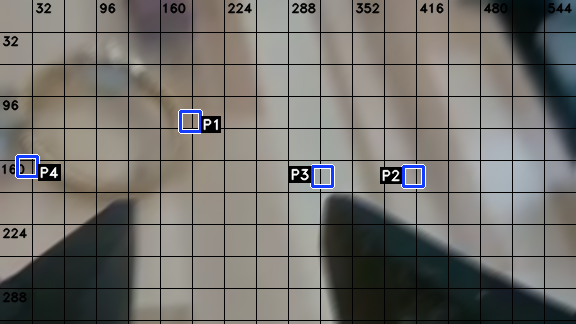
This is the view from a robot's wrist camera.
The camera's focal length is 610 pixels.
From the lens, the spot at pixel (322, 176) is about 9.9 inches away.
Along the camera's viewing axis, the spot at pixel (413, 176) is 10.5 inches out.
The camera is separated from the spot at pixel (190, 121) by 9.6 inches.
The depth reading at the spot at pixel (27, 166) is 8.3 inches.
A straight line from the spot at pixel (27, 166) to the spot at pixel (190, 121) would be 2.6 inches long.
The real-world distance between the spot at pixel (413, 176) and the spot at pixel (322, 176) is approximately 1.6 inches.
